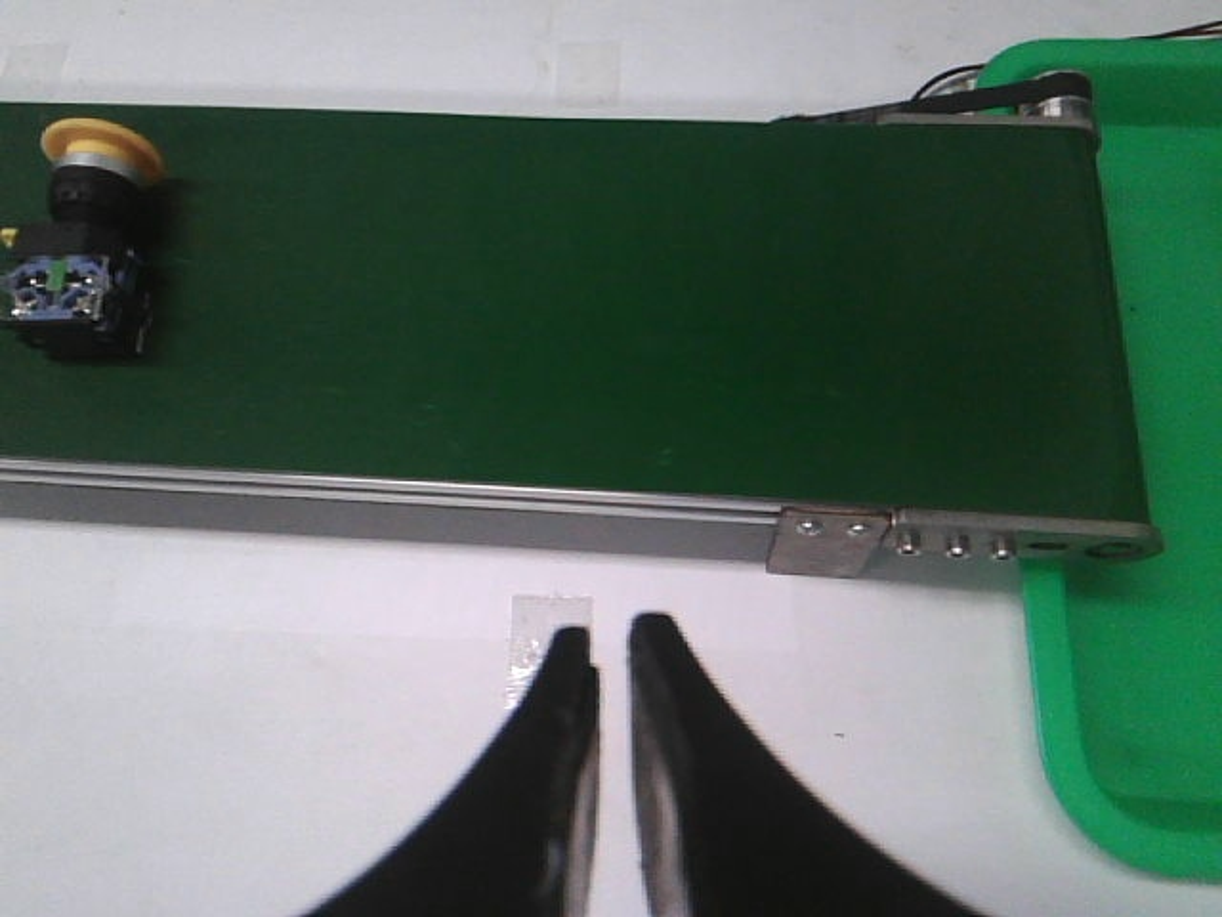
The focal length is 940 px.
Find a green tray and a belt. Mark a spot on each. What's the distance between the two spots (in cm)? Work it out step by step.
Green tray: at (1146, 631), depth ≈ 33.8 cm
Belt: at (575, 289), depth ≈ 32.8 cm
Difference across the image ≈ 23.6 cm
Depth difference = 33.8 - 32.8 = 1.0 cm
Total distance = sqrt(difference across the image^2 + depth difference^2) = sqrt(23.6^2 + 1.0^2) = 23.6 cm
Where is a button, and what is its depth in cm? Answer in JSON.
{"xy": [79, 270], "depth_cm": 31.1}
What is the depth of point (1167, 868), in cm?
28.7
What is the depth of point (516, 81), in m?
0.452
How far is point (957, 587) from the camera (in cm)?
35.1
